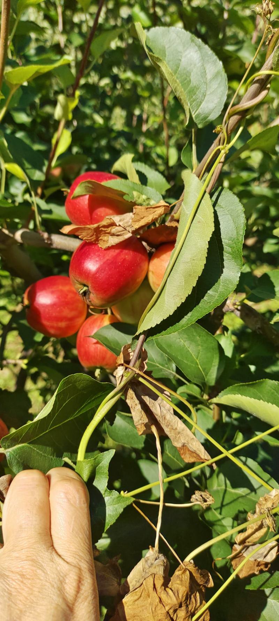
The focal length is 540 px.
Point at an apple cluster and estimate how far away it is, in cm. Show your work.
Position in the image: (96, 282)
Edges: (79, 361), (117, 178)
Size in pixels = √((117 - 79)² + (361 - 178)²) = 187 px
Real size ≈ 12.4 cm
Depth = focal length · real size / size in pixels = 540 · 12.4 / 187 = 35.8 cm
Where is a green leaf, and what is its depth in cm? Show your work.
Position in the image: (186, 255)
Edges: (153, 326), (201, 182)
Size in pixels = √((201 - 153)² + (326 - 182)²) = 152 px
Real size ≈ 7.7 cm
Depth = focal length · real size / size in pixels = 540 · 7.7 / 152 = 27.4 cm
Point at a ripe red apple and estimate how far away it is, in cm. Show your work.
Position in the image: (108, 271)
Edges: (72, 282), (148, 258)
Size in pixels = √((148 - 72)² + (282 - 258)²) = 80 px
Real size ≈ 4.9 cm
Depth = focal length · real size / size in pixels = 540 · 4.9 / 80 = 33.1 cm
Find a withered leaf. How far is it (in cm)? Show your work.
Position in the image: (118, 225)
Edges: (62, 231), (168, 209)
Size in pixels = √((168 - 62)² + (231 - 209)²) = 108 px
Real size ≈ 6.3 cm
Depth = focal length · real size / size in pixels = 540 · 6.3 / 108 = 31.5 cm
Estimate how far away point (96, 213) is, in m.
0.351
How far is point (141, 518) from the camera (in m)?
0.354
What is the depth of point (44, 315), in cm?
40.1
